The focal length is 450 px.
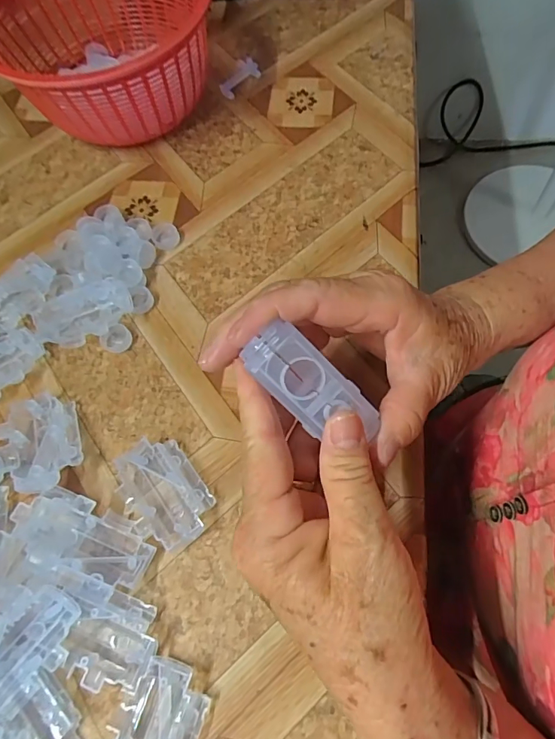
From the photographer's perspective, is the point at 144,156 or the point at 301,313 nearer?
the point at 301,313

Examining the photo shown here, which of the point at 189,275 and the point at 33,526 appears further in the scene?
the point at 189,275

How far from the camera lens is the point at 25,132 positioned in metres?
0.456

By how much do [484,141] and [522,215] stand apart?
1.298 feet

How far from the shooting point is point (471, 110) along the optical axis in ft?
4.954

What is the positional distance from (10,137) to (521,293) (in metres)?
0.474

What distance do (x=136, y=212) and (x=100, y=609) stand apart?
301mm

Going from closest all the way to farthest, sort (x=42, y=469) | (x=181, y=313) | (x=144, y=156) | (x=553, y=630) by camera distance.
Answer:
(x=553, y=630)
(x=42, y=469)
(x=181, y=313)
(x=144, y=156)

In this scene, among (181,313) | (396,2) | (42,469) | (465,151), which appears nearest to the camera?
(42,469)

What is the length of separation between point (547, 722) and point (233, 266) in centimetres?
33.5

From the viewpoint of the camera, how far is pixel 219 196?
39.3cm

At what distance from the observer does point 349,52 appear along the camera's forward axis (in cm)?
46.3

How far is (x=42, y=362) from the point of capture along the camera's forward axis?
33.9 centimetres

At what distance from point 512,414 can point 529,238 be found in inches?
55.97

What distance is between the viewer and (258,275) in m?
0.349

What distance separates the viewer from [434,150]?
1.664m

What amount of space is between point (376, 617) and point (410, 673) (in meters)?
0.024

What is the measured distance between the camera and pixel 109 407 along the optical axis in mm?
315

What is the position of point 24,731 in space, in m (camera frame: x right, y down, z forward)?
(-0.126, 0.182, 0.227)

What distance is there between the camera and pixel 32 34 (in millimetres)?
449

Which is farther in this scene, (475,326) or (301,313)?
(475,326)

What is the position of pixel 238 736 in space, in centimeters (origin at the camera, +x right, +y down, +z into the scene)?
(-2.0, 19.0, 22.4)

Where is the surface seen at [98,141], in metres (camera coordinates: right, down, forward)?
(-0.153, -0.195, 0.418)
